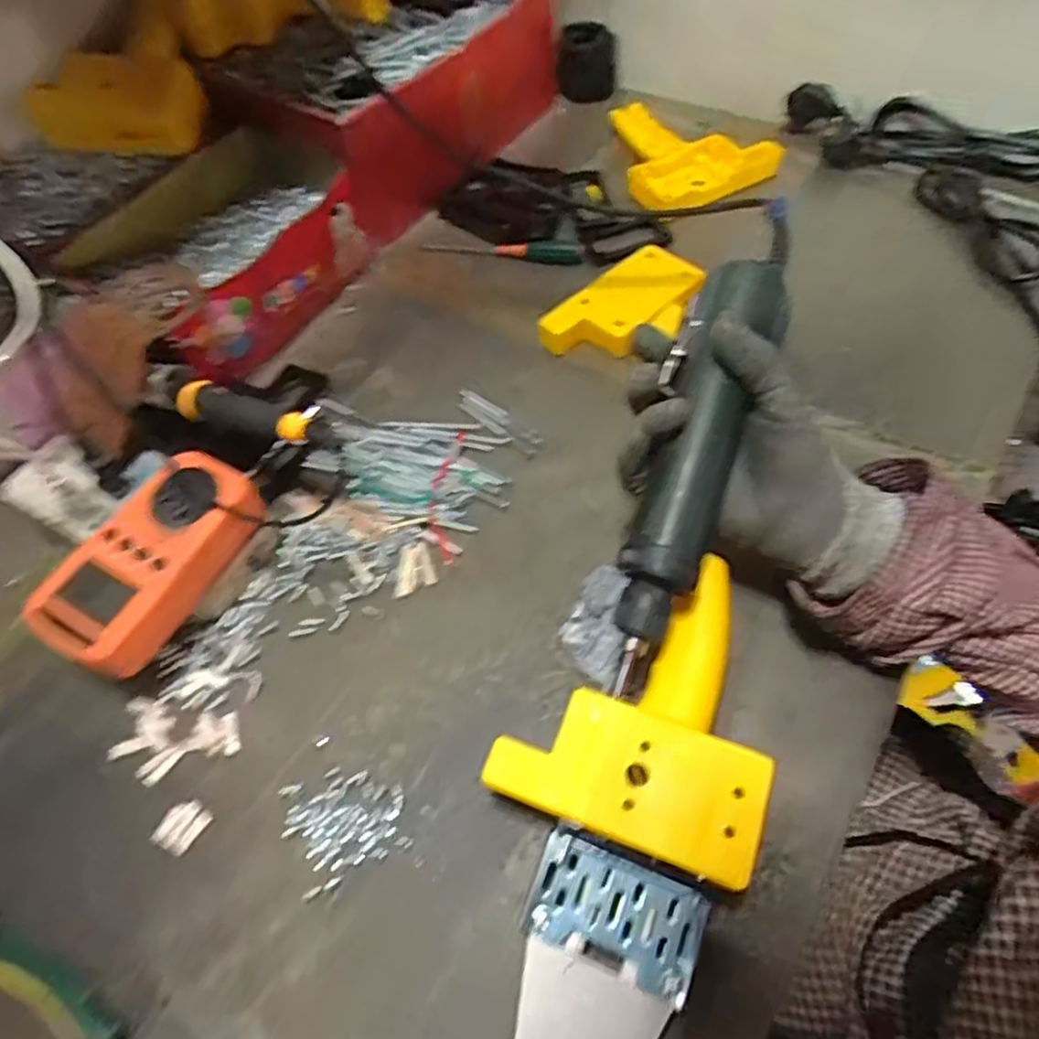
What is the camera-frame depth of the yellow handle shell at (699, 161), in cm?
62.4
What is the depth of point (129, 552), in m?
0.370
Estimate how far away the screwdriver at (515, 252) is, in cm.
57.6
